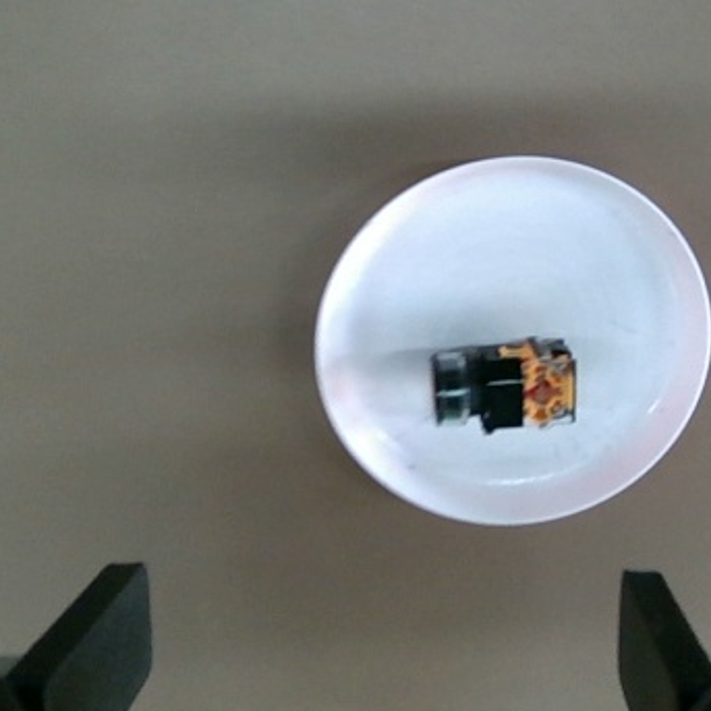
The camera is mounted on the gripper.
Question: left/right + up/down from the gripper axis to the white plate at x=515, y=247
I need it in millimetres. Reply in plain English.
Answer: In the gripper's own frame, pointing the fingers straight at the white plate at x=515, y=247 calls for a shift of 46 mm right and 58 mm up.

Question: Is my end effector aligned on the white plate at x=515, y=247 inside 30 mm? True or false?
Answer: false

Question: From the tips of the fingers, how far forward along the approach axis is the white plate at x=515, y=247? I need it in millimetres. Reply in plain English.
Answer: The forward offset of the white plate at x=515, y=247 from the gripper's fingertips along the gripper's pointing direction is 221 mm.

